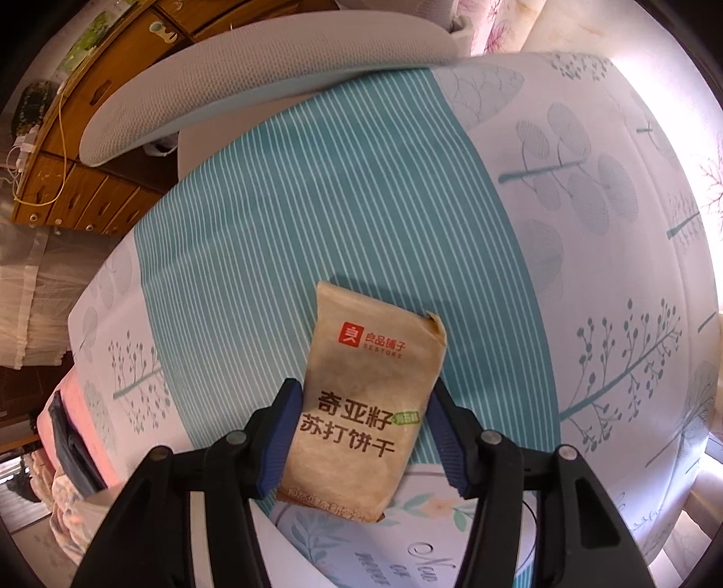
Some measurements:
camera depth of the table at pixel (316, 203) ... 5 inches
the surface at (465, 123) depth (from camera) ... 5 inches
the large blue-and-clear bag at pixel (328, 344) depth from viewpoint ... no large blue-and-clear bag in this image
